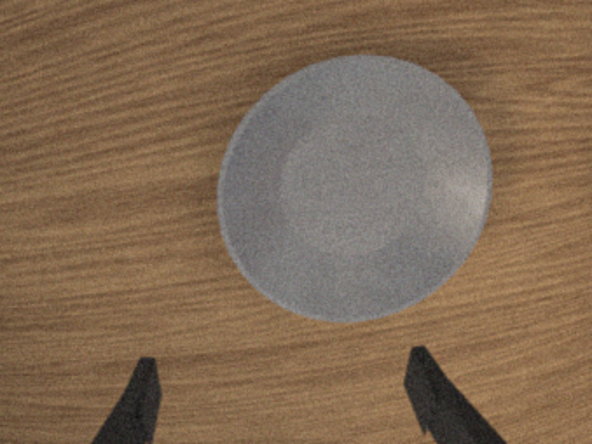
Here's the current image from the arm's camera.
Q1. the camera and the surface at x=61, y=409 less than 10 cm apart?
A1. no

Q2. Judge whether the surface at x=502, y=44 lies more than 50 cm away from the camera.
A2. no

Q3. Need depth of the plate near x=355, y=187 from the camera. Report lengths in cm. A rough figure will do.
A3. The camera is 24 cm from the plate near x=355, y=187.

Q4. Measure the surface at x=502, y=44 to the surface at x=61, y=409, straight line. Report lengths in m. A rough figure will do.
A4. It comes to 0.39 m.

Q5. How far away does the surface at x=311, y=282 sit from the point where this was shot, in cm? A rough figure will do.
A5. Roughly 25 cm.

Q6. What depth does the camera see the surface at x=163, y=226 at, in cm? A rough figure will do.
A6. 24 cm.

